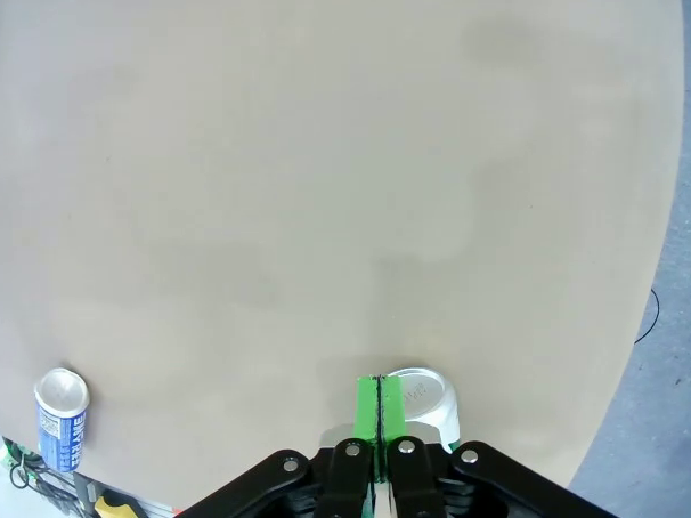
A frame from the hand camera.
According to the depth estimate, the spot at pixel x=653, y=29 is 14.2 cm from the camera.
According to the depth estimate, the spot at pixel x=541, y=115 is 17.4 cm from the camera.
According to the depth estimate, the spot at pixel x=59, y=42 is 19.5 cm from the camera.
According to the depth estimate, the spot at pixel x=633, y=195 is 17.9 cm from the camera.
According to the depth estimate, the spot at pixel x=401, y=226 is 20.9 cm from the camera.
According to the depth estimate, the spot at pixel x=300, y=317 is 24.1 cm from the camera.
